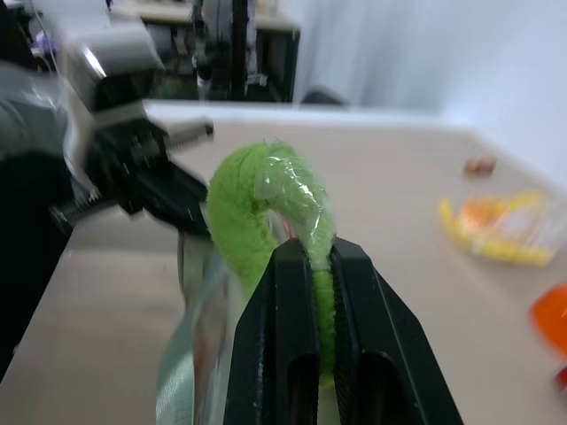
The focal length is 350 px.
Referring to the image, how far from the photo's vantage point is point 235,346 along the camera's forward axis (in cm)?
6.3

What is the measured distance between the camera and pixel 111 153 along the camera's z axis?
206mm

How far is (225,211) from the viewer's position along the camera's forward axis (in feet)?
0.362

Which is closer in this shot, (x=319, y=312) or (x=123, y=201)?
(x=319, y=312)

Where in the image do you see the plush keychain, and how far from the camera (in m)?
(265, 213), 0.109 m

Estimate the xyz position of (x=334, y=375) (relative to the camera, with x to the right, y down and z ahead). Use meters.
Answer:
(0.011, 0.034, 0.071)

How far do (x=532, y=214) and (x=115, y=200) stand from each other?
41.7cm

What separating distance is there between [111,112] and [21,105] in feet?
0.301

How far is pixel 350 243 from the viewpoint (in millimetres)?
85

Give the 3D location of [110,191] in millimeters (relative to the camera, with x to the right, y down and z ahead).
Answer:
(-107, -13, 219)

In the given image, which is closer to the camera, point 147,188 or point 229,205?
point 229,205

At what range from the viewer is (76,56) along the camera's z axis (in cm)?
17.5

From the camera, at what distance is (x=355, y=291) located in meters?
0.069

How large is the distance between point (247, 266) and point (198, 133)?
170mm

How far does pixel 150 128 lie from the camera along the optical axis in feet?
0.709

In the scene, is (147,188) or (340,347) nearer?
(340,347)

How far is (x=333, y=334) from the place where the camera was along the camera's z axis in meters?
0.072

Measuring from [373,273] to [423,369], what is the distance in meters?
0.021
